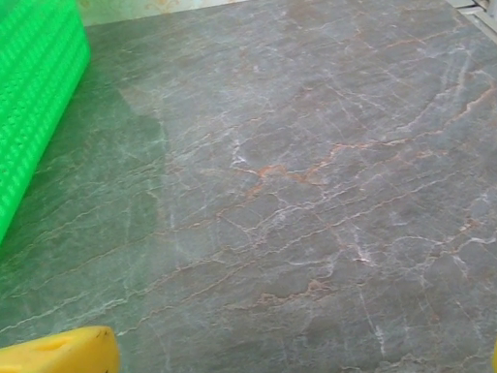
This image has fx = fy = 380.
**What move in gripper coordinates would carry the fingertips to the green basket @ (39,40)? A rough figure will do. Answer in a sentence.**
You'd move 16 cm to the left, 6 cm up and 18 cm forward.

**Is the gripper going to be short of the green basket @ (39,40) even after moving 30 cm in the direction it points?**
No

